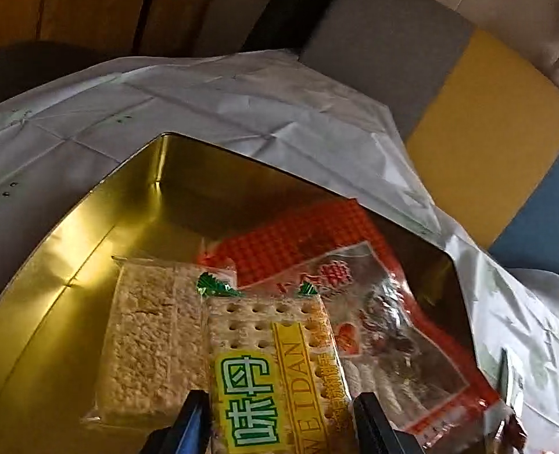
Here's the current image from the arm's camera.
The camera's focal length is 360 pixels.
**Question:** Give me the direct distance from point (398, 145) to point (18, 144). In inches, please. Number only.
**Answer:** 30.3

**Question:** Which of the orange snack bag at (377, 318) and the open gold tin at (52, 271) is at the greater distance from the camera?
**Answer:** orange snack bag

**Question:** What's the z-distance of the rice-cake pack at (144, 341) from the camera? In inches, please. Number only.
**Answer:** 6.8

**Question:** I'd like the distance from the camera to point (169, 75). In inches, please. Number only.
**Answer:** 20.0

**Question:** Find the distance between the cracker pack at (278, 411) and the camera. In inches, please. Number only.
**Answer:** 4.0

